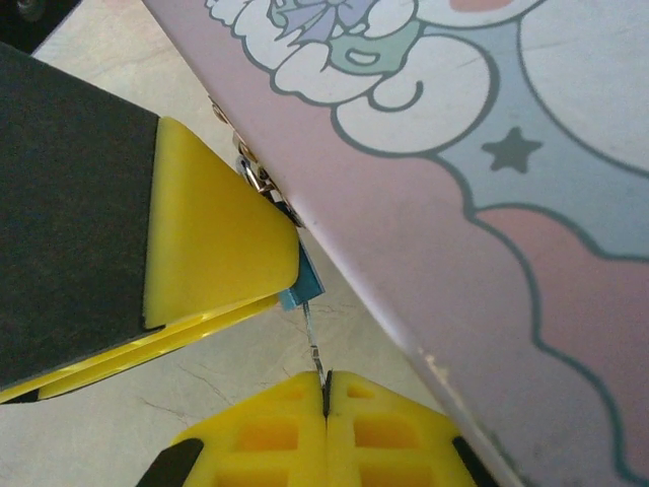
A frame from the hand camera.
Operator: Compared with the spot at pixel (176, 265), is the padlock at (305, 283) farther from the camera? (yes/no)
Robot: yes
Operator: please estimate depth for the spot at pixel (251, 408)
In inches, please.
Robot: approximately 2.9 in
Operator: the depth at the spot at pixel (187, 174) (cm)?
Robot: approximately 6.5 cm
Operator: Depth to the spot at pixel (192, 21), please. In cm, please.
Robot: approximately 8.6 cm
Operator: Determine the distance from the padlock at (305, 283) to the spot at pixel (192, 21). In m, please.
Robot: approximately 0.063 m
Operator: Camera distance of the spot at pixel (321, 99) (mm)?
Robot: approximately 62 mm
